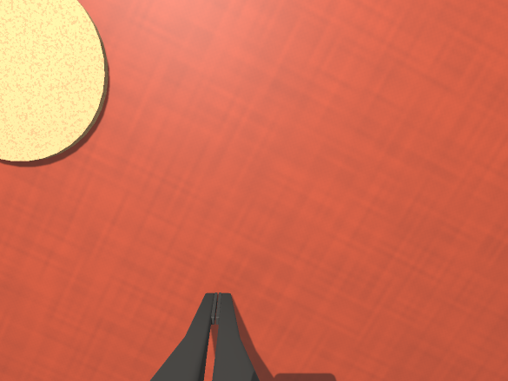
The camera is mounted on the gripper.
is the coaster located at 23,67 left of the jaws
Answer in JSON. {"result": true}
